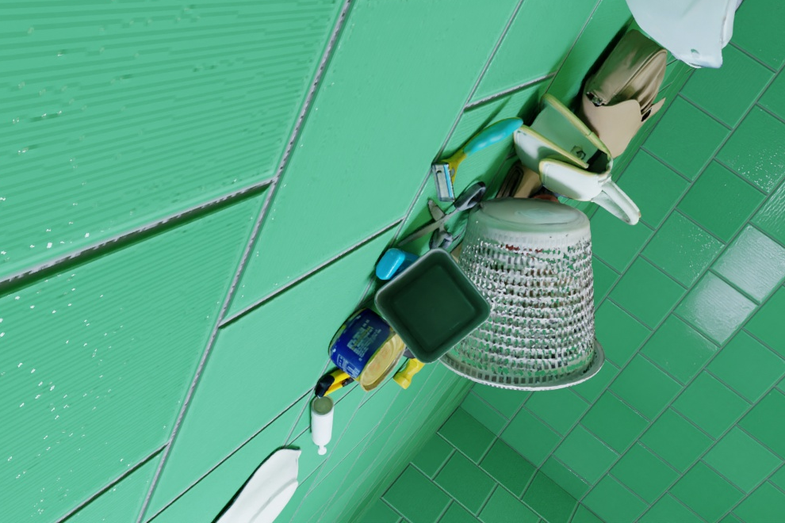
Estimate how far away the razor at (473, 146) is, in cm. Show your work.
Edges: (516, 117), (439, 201)
Physical size parallel to the image plane ~ 11.0 cm
Apparent size = sqrt((516 - 439)**2 + (201 - 117)**2) = 114 px
Focal length ~ 730 px
Distance = focal length * physical size / apparent size = 730 * 11.0 / 114 = 70.4 cm
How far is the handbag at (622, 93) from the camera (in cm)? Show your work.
Edges: (662, 47), (591, 131)
Physical size parallel to the image plane ~ 16.3 cm
Apparent size = sqrt((662 - 591)**2 + (131 - 47)**2) = 110 px
Distance = focal length * physical size / apparent size = 730 * 16.3 / 110 = 108.2 cm
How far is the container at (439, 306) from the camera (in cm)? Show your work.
Edges: (397, 335), (467, 278)
Physical size parallel to the image plane ~ 9.5 cm
Apparent size = sqrt((467 - 397)**2 + (335 - 278)**2) = 90 px
Distance = focal length * physical size / apparent size = 730 * 9.5 / 90 = 77.1 cm
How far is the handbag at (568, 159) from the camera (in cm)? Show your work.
Edges: (522, 125), (635, 224)
Physical size parallel to the image plane ~ 17.9 cm
Apparent size = sqrt((635 - 522)**2 + (224 - 125)**2) = 150 px
Distance = focal length * physical size / apparent size = 730 * 17.9 / 150 = 87.1 cm
